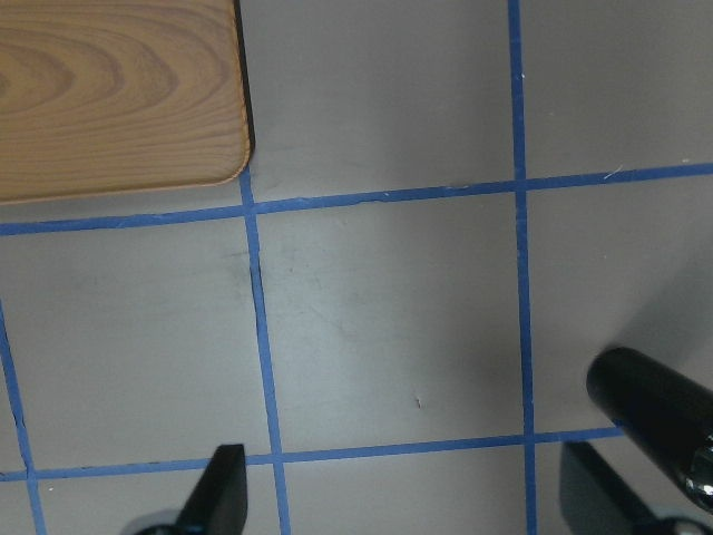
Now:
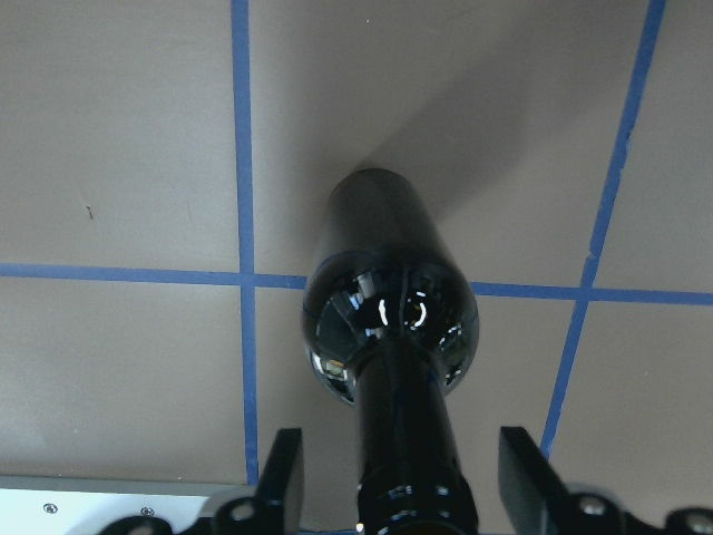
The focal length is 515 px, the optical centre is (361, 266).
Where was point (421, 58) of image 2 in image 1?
[640, 274]
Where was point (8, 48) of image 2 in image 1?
[372, 304]
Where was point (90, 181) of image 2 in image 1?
[419, 382]
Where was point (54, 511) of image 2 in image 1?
out of view
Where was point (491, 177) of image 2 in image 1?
[697, 343]
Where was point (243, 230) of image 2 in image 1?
[525, 402]
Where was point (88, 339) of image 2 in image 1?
[409, 501]
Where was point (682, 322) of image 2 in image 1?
out of view
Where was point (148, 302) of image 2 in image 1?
[455, 466]
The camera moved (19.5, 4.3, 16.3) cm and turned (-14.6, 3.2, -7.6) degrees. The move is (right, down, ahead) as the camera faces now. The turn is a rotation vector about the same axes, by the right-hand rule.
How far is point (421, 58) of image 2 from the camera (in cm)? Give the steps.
Same point in image 1: (640, 274)
Lens distortion: small
Corrected for the turn = (640, 274) rotated by (14.6, -3.2, 7.6) degrees = (614, 178)
Shift in x = 614 − 421 = 193 px
Pixels from centre = 614 − 361 = 253 px
Depth = (focal length × move right − pixels from centre × move ahead) / shift = (515 × 19.5 − 253 × 16.3) / 193 = (10042.5 − 4123.9) / 193 = 5918.6 / 193 = 30.7 cm
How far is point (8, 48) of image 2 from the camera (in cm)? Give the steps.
Same point in image 1: (372, 304)
Lens distortion: small
Corrected for the turn = (372, 304) rotated by (14.6, -3.2, 7.6) degrees = (347, 171)
Shift in x = 347 − 8 = 339 px
Pixels from centre = 347 − 361 = -14 px
Depth = (focal length × move right − pixels from centre × move ahead) / shift = (515 × 19.5 − (-14) × 16.3) / 339 = (10042.5 − (-228.2)) / 339 = 10270.7 / 339 = 30.3 cm
